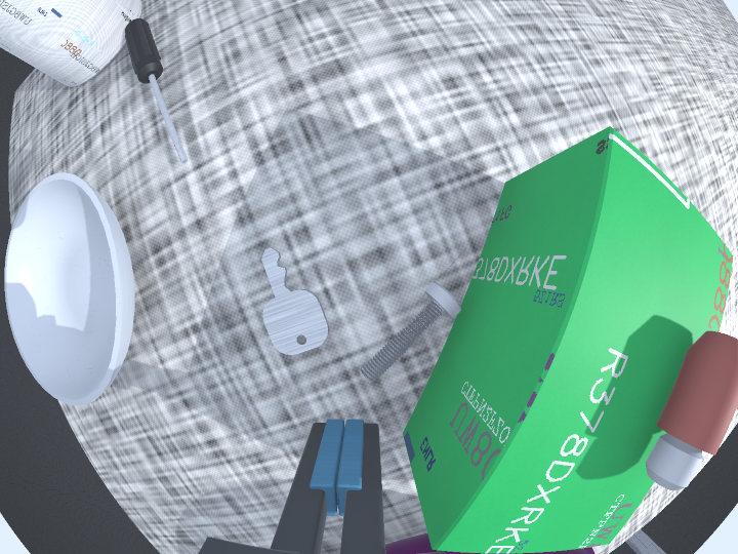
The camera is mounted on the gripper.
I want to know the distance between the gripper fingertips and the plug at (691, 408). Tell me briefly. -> Looks like 0.115 m.
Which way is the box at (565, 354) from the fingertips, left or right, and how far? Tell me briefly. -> Something like 0.051 m right.
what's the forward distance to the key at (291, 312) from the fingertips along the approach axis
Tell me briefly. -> About 0.012 m along the axis.
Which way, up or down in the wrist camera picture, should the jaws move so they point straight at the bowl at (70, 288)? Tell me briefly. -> Up, toward the bowl at (70, 288).
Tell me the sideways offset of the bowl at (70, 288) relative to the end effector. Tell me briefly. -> Approximately 0.151 m left.
